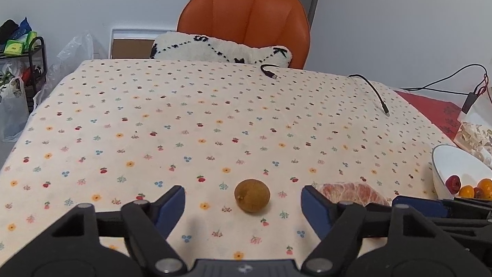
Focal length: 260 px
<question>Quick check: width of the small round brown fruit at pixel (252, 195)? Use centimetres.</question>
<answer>Just about 2.9 cm.</answer>
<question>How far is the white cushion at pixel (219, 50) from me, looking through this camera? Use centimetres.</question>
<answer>83.4 cm or so.</answer>
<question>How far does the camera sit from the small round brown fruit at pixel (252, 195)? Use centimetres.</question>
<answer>I'd say 19.5 cm.</answer>
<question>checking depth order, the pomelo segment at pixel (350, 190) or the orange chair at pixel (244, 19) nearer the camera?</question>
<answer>Pretty sure it's the pomelo segment.</answer>
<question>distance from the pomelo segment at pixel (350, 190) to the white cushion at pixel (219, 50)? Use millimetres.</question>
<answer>I'd say 718 mm.</answer>
